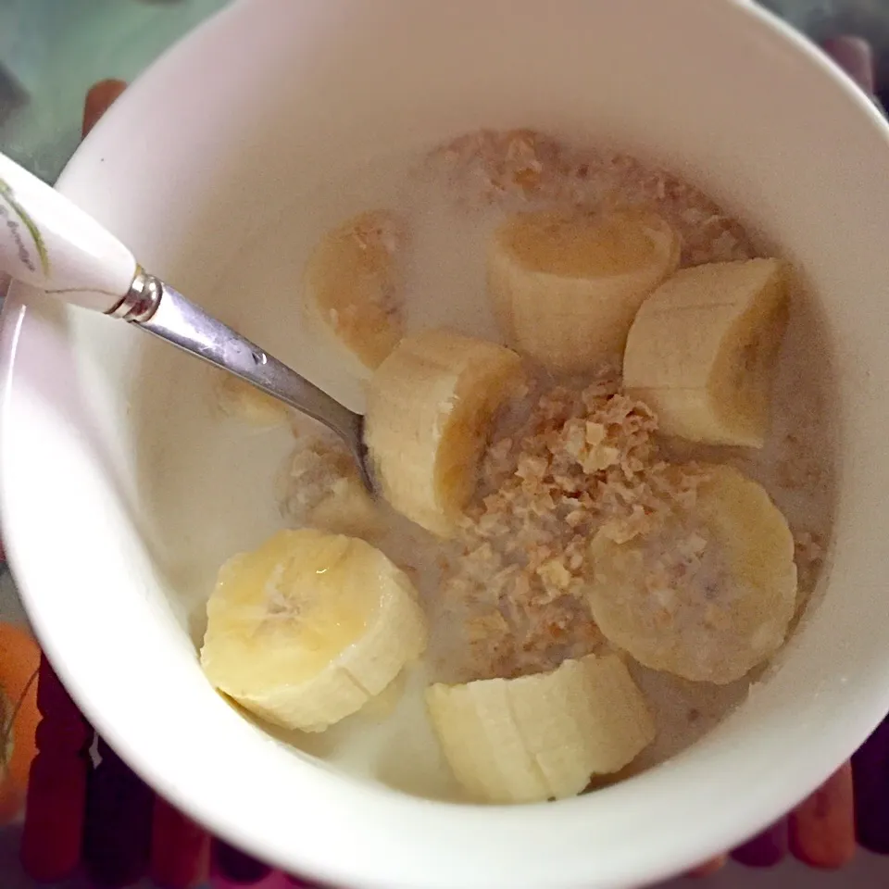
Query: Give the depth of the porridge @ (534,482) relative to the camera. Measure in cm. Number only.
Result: 23.9
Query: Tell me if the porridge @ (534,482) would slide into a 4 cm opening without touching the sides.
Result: no
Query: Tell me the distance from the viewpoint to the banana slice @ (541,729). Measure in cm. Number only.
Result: 22.4
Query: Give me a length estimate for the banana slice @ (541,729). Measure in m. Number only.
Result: 0.030
